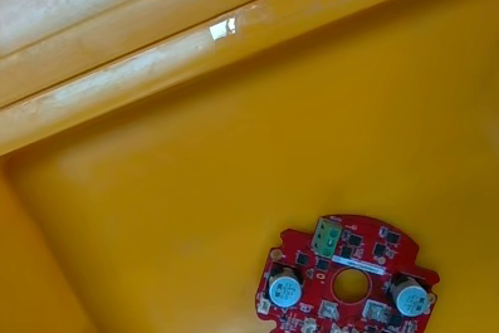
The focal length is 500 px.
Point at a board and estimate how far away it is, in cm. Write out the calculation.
Pixel: (347, 298)
Edge pixels: (264, 269), (427, 323)
Span in pixels = sqrt((427 - 264)**2 + (323 - 269)**2) = 172 px
Physical span ~ 9.0 cm
Distance from the camera = focal length * physical span / span in pixels = 500 * 9.0 / 172 = 26.2 cm
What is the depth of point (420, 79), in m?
0.226
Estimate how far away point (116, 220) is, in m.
0.259
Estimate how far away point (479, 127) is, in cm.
23.2
